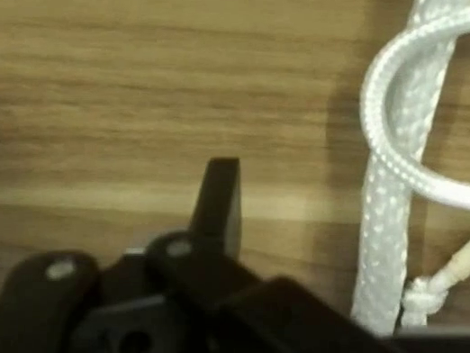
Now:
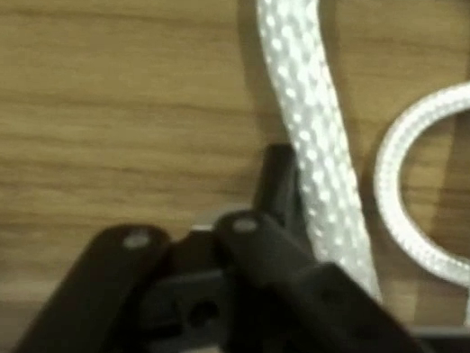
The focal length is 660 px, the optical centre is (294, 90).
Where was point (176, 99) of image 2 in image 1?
[176, 22]
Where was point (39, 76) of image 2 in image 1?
[57, 4]
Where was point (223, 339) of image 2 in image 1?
on the gripper
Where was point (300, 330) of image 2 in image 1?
on the gripper
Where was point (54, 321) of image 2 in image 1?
on the gripper
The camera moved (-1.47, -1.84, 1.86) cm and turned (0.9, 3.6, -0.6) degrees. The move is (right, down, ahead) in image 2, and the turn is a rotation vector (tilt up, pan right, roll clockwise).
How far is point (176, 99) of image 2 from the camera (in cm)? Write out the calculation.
Same point in image 1: (176, 22)
Lens distortion: small
Corrected for the turn = (176, 22) rotated by (-0.9, -3.6, 0.6) degrees = (134, 30)
Parallax in y = 30 − 99 = -69 px
Pixels from centre = 30 − 90 = -60 px
Depth = (focal length × move down − pixels from centre × move ahead) ÷ parallax = (660 × (-1.84) − (-60) × 1.86) ÷ (-69) = (-1214.4 − (-111.6)) ÷ (-69) = -1102.8 ÷ (-69) = 16.0 cm
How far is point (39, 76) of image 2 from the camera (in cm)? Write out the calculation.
Same point in image 1: (57, 4)
Lens distortion: small
Corrected for the turn = (57, 4) rotated by (-0.9, -3.6, 0.6) degrees = (10, 10)
Parallax in y = 10 − 76 = -66 px
Pixels from centre = 10 − 90 = -80 px
Depth = (focal length × move down − pixels from centre × move ahead) ÷ parallax = (660 × (-1.84) − (-80) × 1.86) ÷ (-66) = (-1214.4 − (-148.8)) ÷ (-66) = -1065.6 ÷ (-66) = 16.1 cm
